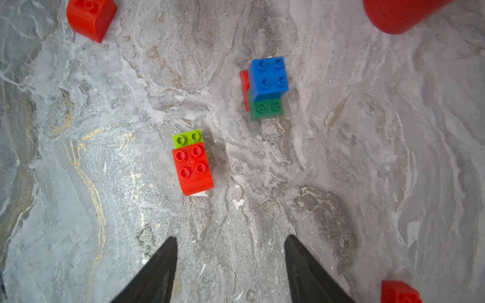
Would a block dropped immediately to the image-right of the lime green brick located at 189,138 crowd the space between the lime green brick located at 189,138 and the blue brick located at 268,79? Yes.
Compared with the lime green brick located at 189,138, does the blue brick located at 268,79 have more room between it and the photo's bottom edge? Yes.
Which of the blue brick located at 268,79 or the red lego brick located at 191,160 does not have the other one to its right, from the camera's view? The blue brick.
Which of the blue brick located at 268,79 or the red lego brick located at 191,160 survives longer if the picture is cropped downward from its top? The red lego brick.
